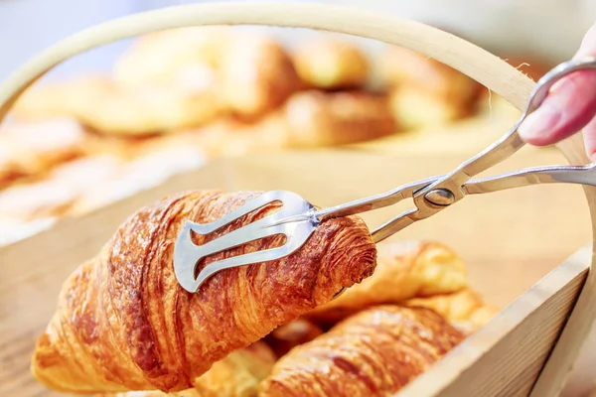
| nearer to lens (the spot at (267,264) / the spot at (14,83)) | The spot at (267,264). |
| the golden brown croissant seen at (178,323) observed depth | 37.7 cm. |
| the spot at (311,298) z-depth | 36.1 cm. |
